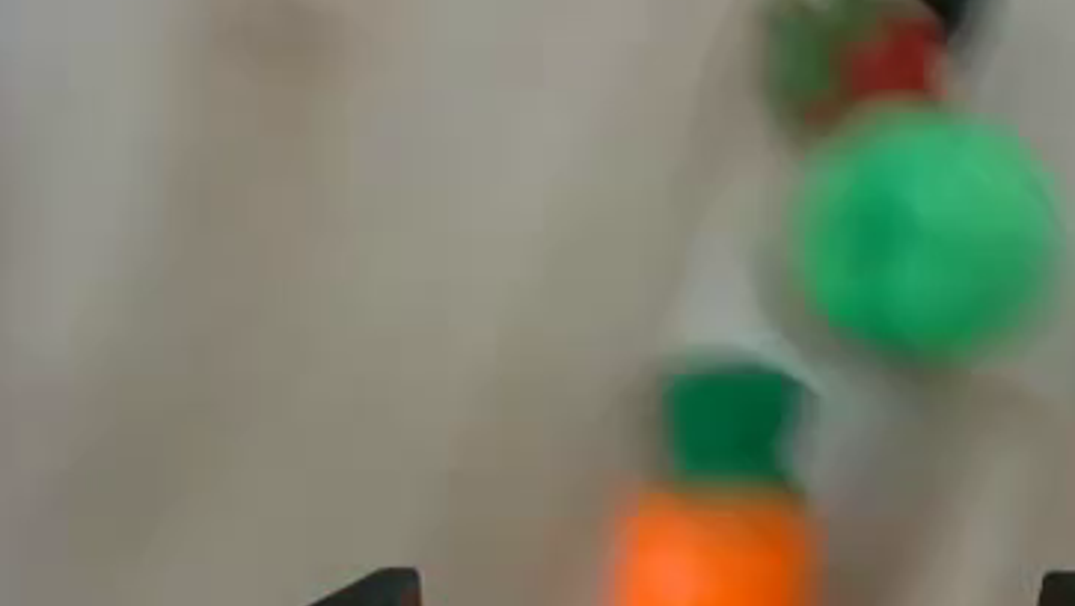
quick one: in the image, would the orange carrot seen at x=714, y=565 go down or up to get to the green ball seen at x=925, y=194?
up
Horizontal direction for moving the green ball seen at x=925, y=194 to the orange carrot seen at x=714, y=565? (left/right)
left
I'm curious, is the green ball seen at x=925, y=194 narrower than 80 millimeters? Yes or no?
yes
